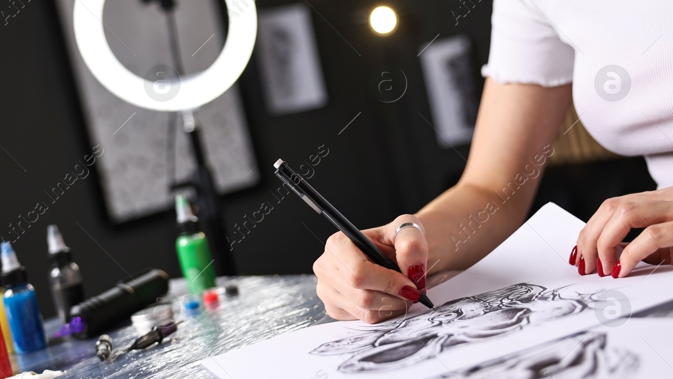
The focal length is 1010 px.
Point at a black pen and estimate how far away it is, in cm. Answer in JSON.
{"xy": [338, 220], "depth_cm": 71.8}
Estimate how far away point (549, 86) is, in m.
0.868
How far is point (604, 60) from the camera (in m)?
0.799
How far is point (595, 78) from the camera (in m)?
0.801
